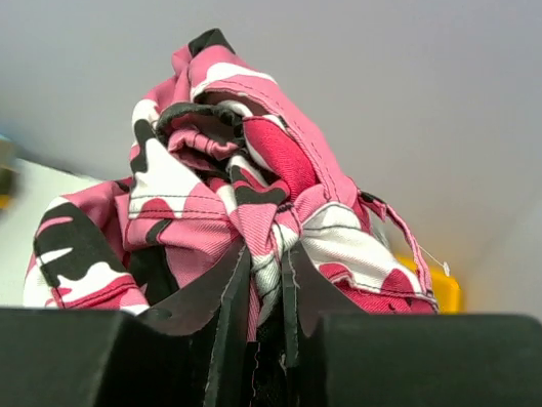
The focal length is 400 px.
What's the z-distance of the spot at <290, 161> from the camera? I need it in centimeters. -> 15.4
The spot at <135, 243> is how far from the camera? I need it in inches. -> 6.2
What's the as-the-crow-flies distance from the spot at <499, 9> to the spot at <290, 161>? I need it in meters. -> 0.332
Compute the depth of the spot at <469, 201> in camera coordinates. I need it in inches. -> 20.9
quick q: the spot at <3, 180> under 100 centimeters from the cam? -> yes
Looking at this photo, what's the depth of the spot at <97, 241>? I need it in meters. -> 0.148
